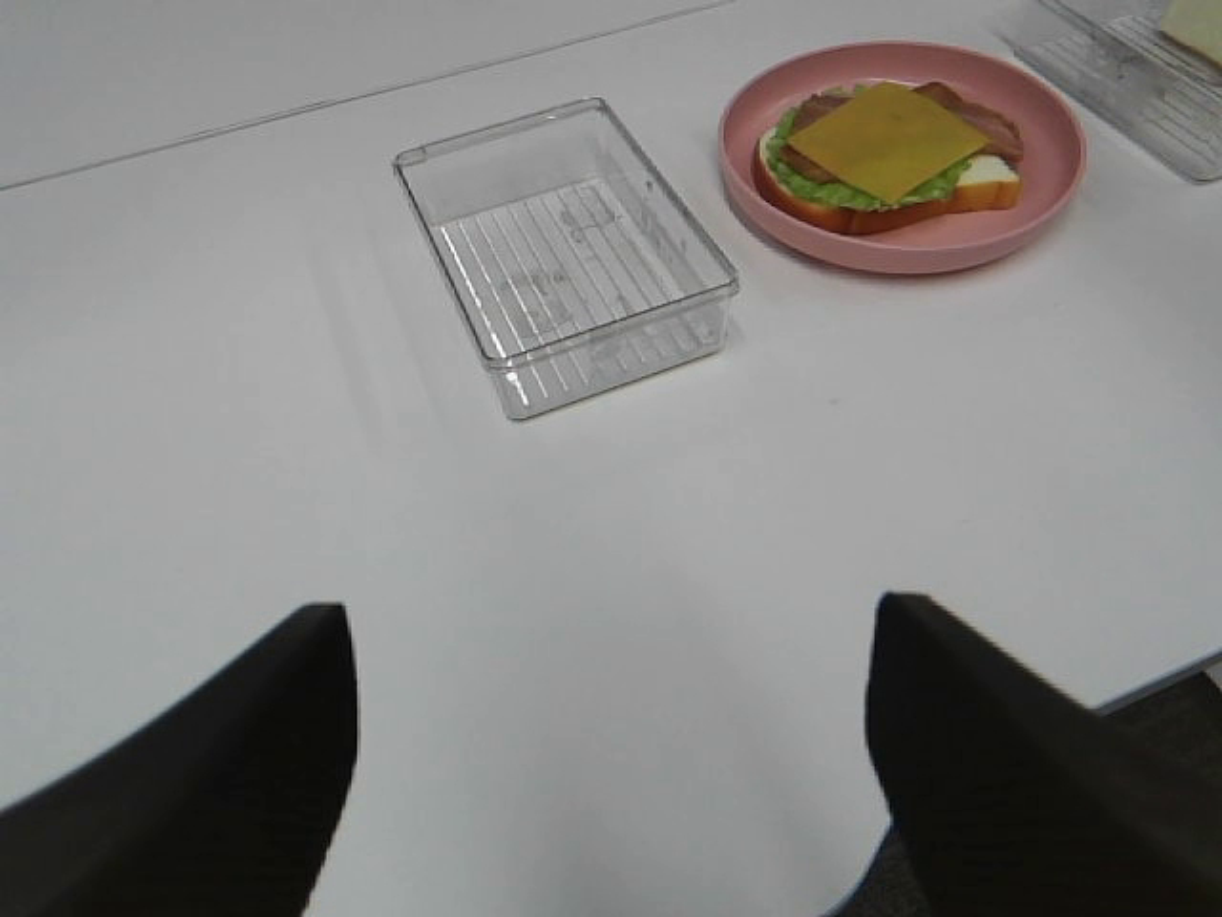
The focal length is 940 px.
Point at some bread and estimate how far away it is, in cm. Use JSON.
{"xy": [990, 186], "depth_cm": 53.7}
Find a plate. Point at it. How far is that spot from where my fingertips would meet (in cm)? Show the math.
Where the fingertips would meet: at (606, 664), depth ≈ 12.1 cm
Plate: at (965, 239), depth ≈ 53.3 cm
Forward = object depth - fingertip depth = 53.3 - 12.1 = 41.2 cm
Right of the fingertips ≈ 20.1 cm
Down from the fingertips ≈ -13.1 cm
Distance = √(forward² + right² + down²) = √(41.2² + 20.1² + (-13.1)²) = 47.7 cm
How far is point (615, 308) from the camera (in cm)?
52.2
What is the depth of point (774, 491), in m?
0.436
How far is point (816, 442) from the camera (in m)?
0.454
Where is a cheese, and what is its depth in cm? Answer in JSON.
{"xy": [888, 138], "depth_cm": 54.9}
